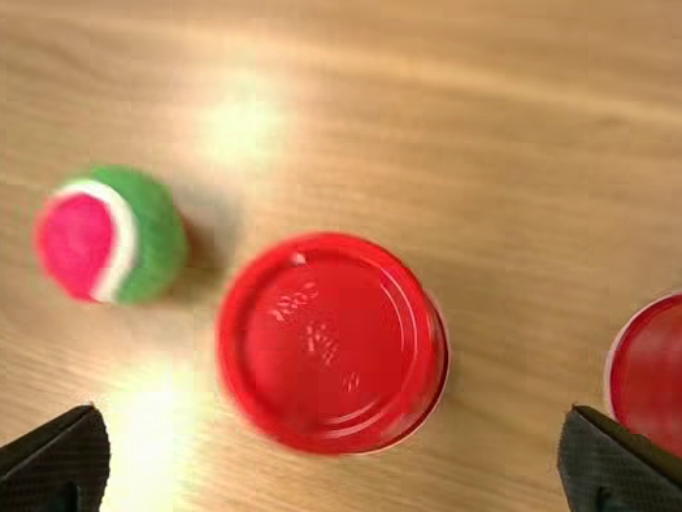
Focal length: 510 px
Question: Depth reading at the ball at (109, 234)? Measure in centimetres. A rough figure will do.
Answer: 21 cm

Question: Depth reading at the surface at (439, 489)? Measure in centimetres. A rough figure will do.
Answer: 23 cm

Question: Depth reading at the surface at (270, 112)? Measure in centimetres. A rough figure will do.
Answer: 28 cm

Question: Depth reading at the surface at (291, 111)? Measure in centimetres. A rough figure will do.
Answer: 28 cm

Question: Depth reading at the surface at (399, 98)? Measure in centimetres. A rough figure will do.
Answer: 28 cm

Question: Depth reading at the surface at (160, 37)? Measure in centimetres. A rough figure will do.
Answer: 30 cm

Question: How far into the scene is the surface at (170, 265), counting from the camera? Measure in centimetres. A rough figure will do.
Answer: 23 cm

